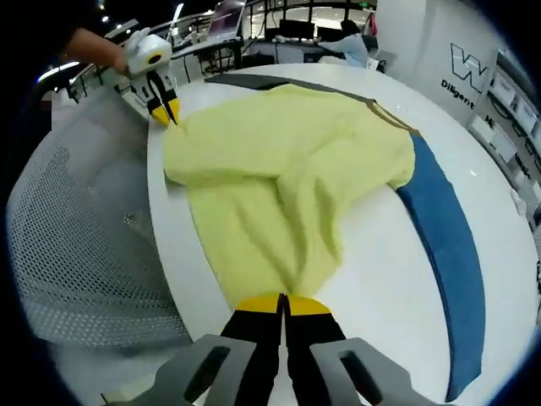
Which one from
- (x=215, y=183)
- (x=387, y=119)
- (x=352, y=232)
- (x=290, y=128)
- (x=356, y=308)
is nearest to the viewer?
(x=356, y=308)

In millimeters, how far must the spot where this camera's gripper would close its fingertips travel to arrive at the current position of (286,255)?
24

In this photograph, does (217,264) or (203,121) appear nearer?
(217,264)

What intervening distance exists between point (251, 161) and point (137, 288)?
16.9 cm

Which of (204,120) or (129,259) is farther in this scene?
(204,120)

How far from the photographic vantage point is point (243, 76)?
405 millimetres

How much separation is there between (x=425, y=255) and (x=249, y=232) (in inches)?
7.01

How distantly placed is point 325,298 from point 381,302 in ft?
0.165

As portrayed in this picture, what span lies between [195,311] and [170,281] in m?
0.035

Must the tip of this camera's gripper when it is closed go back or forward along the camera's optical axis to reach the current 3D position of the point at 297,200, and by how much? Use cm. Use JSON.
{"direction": "forward", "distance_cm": 2.2}

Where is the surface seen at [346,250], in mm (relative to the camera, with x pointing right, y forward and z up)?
(55, 140, -33)

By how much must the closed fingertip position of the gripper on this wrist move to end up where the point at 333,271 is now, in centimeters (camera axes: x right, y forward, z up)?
(3.0, 0.3, 0.8)

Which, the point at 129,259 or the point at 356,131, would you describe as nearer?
the point at 129,259

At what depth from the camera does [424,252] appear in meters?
0.138

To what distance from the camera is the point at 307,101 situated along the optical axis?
28.9 centimetres

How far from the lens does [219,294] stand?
0.392 feet

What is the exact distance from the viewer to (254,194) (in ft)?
0.547

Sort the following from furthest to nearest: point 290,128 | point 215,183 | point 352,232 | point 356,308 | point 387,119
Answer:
point 387,119, point 290,128, point 215,183, point 352,232, point 356,308

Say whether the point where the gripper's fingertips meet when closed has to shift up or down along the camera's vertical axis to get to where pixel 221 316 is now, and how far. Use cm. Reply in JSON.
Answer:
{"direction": "down", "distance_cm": 2.2}

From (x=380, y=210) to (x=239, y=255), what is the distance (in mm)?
143

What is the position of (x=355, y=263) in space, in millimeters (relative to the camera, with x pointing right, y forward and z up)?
(62, 134, -43)

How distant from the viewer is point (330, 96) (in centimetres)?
31.3

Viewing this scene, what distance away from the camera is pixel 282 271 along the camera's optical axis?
12.9 cm

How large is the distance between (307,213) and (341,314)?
85mm

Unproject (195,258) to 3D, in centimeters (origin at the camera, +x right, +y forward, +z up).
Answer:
(-7.1, 13.4, -3.9)

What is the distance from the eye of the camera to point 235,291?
0.395ft

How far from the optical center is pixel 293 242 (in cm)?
14.2
